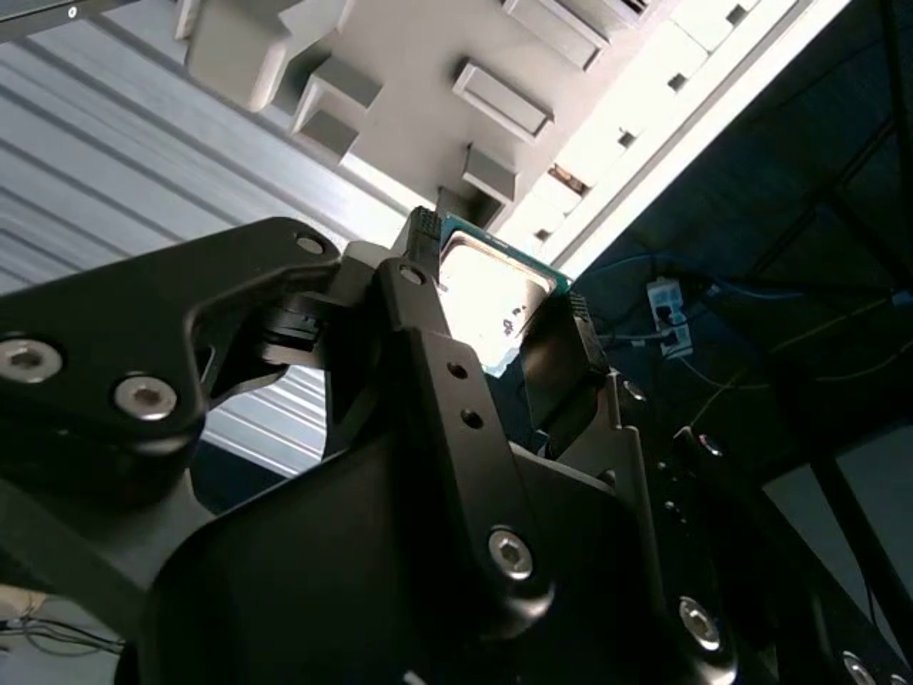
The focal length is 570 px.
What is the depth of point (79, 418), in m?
0.060
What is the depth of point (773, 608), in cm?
8.9
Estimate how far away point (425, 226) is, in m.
0.136
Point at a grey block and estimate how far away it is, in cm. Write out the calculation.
Location: (508, 107)
Edge pixels: (459, 75), (544, 131)
Size in pixels = √((544 - 459)² + (131 - 75)²) = 102 px
Real size ≈ 5.6 cm
Depth = focal length × real size / size in pixels = 570 × 5.6 / 102 = 31.3 cm
